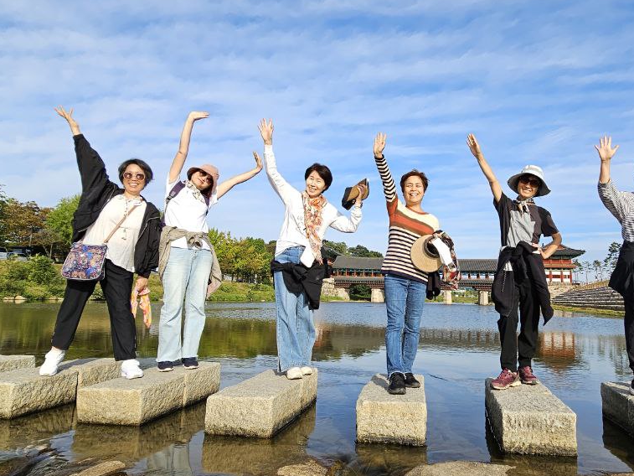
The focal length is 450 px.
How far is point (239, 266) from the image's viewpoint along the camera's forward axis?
59960 mm

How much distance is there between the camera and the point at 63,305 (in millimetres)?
4071

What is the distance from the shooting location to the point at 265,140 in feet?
14.2

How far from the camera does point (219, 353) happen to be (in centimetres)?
666

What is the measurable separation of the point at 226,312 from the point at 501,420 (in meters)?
17.7

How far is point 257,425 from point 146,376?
1241mm

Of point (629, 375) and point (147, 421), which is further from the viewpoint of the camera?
point (629, 375)

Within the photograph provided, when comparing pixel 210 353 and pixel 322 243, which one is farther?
pixel 210 353

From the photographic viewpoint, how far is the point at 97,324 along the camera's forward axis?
10878 millimetres

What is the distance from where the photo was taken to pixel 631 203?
328 cm

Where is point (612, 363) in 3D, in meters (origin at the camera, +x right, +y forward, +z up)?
(4.28, 5.99, -1.82)

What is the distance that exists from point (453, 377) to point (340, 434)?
2530mm

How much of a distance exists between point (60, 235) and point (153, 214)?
58.5 m

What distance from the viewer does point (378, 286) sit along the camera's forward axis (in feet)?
207

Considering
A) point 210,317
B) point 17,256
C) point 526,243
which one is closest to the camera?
point 526,243

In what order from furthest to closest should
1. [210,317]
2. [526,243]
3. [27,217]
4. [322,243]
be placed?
[27,217] → [210,317] → [322,243] → [526,243]

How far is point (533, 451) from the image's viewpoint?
7.83 feet

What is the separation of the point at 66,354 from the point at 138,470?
14.6ft

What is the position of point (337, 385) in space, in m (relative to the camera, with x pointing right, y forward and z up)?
(0.24, 4.58, -1.48)

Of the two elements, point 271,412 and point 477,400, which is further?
point 477,400

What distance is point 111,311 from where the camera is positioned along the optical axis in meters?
4.03

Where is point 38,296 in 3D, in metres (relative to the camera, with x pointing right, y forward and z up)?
(-14.26, 26.21, -3.04)

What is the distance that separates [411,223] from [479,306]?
47.7 m
